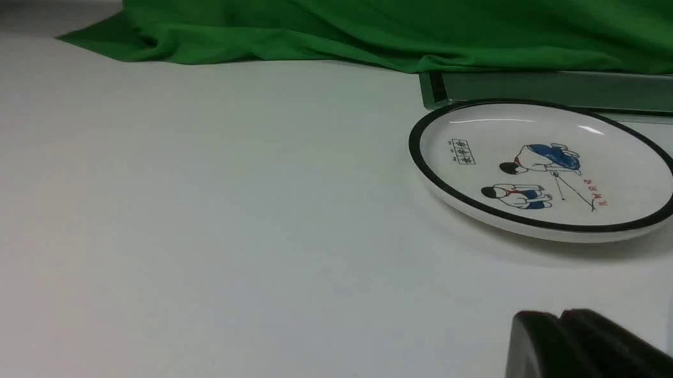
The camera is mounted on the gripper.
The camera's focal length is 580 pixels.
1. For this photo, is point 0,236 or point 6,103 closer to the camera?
point 0,236
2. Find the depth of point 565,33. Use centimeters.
60.6
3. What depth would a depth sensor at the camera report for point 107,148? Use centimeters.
47.2
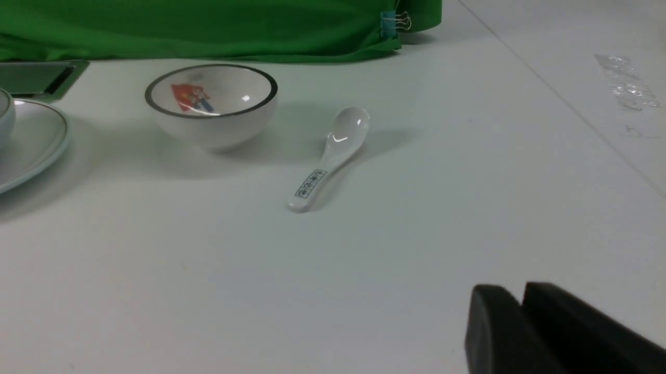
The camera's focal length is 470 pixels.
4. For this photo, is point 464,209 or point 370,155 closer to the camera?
point 464,209
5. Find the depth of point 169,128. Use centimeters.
38.7
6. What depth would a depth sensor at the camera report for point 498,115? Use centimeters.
50.2
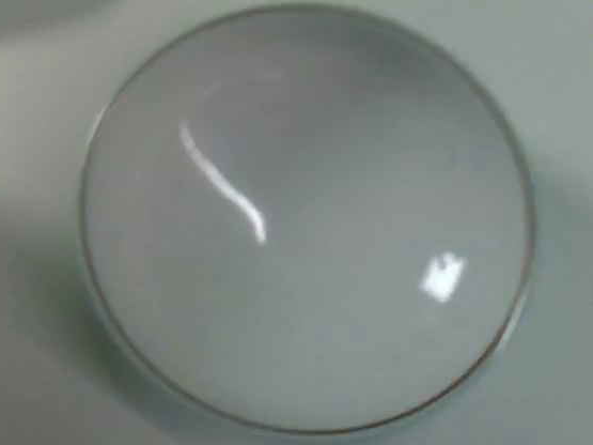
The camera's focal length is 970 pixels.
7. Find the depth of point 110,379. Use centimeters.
31.0
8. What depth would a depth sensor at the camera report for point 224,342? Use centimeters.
29.9
